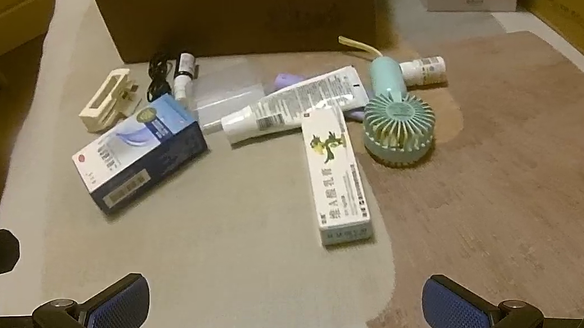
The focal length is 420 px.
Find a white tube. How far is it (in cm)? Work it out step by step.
Location: (279, 112)
Endpoints: (223, 130), (361, 83)
Apparent size = √((361 − 223)² + (130 − 83)²) = 146 px
True size ≈ 14.0 cm
Distance from the camera = focal length × true size / apparent size = 420 × 14.0 / 146 = 40.3 cm
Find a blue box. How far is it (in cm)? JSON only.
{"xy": [153, 142], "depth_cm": 36.8}
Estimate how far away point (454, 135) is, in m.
0.37
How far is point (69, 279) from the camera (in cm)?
33.7
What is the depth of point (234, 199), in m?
0.37
